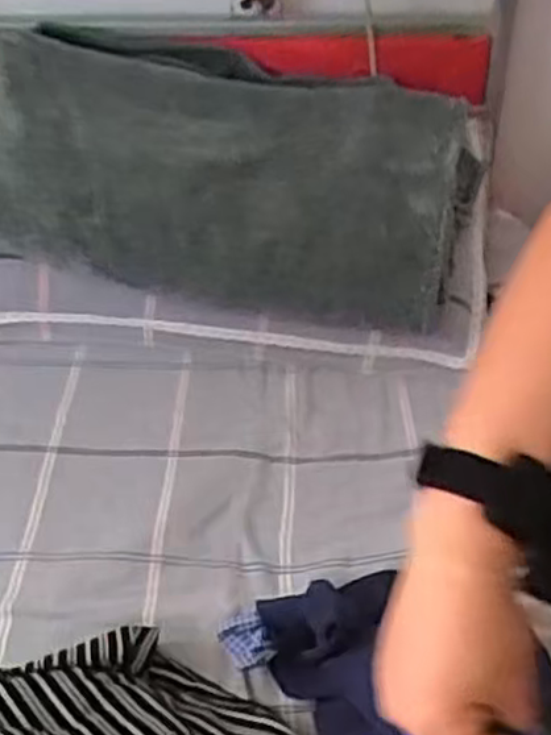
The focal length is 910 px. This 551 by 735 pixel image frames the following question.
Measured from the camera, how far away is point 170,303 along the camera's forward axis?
1159 mm

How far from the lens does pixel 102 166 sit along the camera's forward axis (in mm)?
1193

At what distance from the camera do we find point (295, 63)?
140.1 centimetres

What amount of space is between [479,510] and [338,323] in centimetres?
72.0

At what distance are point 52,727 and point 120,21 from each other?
1.023 m

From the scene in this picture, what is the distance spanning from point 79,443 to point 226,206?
0.337 metres

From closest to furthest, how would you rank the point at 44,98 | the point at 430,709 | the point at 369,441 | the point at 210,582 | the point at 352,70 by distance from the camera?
the point at 430,709, the point at 210,582, the point at 369,441, the point at 44,98, the point at 352,70

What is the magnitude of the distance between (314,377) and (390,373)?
0.313 ft

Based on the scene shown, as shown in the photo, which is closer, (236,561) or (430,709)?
(430,709)

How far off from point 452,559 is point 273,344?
2.470 ft

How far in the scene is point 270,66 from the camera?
1385 millimetres

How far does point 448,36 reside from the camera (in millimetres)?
1335

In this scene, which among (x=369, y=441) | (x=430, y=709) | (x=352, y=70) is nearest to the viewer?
(x=430, y=709)

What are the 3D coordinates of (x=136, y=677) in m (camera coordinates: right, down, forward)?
(-0.122, 0.272, 0.781)

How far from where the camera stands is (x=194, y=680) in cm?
82.8

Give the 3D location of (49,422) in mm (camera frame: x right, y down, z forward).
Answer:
(-269, 66, 1085)

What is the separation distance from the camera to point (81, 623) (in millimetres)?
882

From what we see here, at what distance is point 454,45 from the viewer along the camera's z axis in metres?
1.340

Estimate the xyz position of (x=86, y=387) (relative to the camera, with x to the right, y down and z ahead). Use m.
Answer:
(-0.234, 0.026, 1.131)

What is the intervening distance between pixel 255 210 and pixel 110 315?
23.1cm

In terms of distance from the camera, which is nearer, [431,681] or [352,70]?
[431,681]

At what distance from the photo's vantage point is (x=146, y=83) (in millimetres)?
1293
